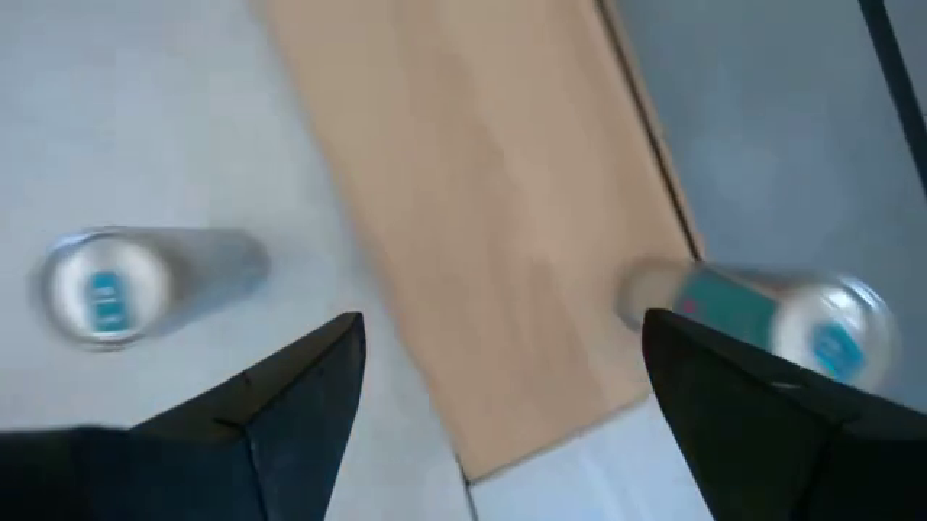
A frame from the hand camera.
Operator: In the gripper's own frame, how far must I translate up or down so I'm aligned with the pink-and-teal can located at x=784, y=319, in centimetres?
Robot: 3.1 centimetres down
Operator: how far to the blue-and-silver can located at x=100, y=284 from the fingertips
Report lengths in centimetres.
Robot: 17.2 centimetres
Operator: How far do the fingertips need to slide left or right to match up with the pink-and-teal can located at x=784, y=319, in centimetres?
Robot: 11.8 centimetres to the right
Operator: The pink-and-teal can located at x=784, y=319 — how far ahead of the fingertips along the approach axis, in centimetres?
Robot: 7.0 centimetres
